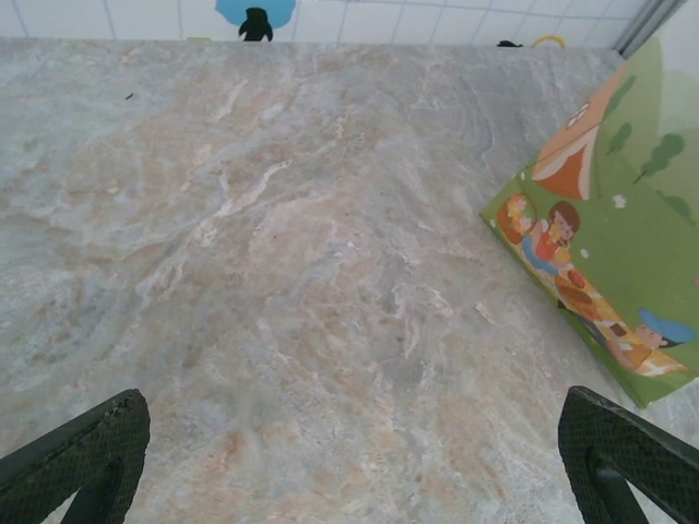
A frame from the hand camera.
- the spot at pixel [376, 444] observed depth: 27.2 cm
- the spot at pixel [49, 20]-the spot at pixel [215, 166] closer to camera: The spot at pixel [215, 166]
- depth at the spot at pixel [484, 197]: 42.5 cm
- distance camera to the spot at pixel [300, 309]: 31.4 cm
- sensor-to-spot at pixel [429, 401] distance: 29.6 cm
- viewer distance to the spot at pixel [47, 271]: 28.8 cm
